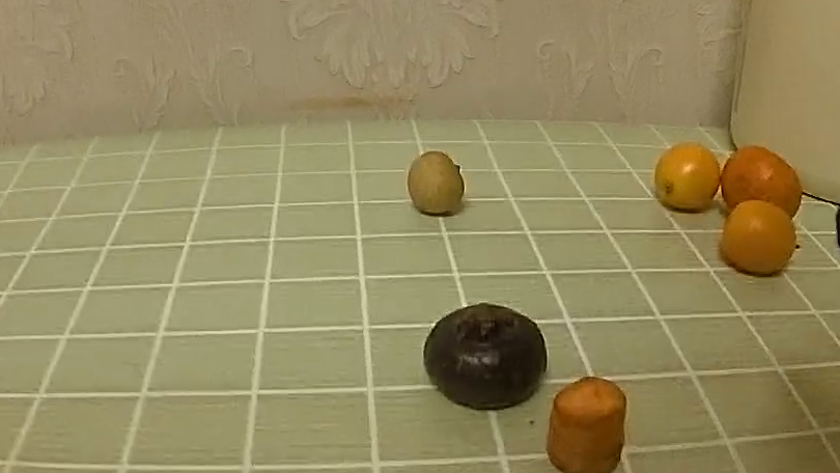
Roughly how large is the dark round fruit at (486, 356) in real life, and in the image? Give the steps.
Actual span ~ 3.9 cm
Endpoints: (423, 356), (547, 356)
Apparent span = 547 - 423 = 124 px
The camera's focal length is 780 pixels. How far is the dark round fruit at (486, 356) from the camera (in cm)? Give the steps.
Distance from the camera = focal length * actual span / apparent span = 780 * 3.9 / 124 = 24.5 cm
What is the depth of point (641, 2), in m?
0.42
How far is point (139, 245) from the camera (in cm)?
33.9
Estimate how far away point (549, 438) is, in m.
0.21
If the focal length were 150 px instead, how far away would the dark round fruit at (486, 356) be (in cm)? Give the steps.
Distance from the camera = focal length * actual span / apparent span = 150 * 3.9 / 124 = 4.7 cm
